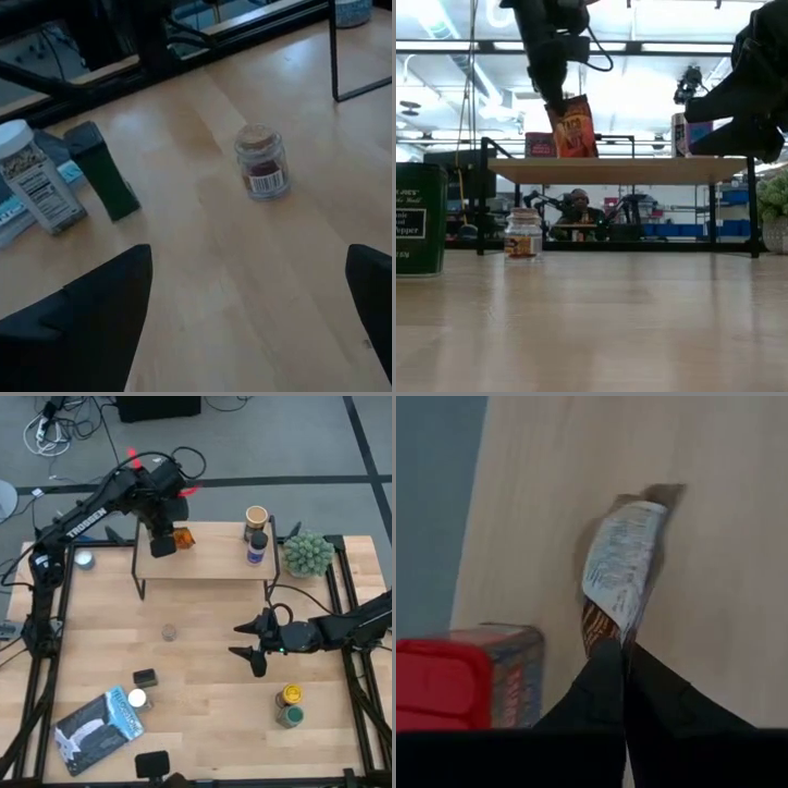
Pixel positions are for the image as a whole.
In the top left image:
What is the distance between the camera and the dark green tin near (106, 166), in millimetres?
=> roughly 316 millimetres
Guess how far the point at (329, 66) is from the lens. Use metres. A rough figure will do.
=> roughly 0.46 metres
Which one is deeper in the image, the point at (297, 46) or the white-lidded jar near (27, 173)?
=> the point at (297, 46)
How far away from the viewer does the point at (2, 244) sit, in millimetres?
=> roughly 378 millimetres
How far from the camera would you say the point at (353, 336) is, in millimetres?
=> roughly 206 millimetres
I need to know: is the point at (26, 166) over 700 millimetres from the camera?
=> no
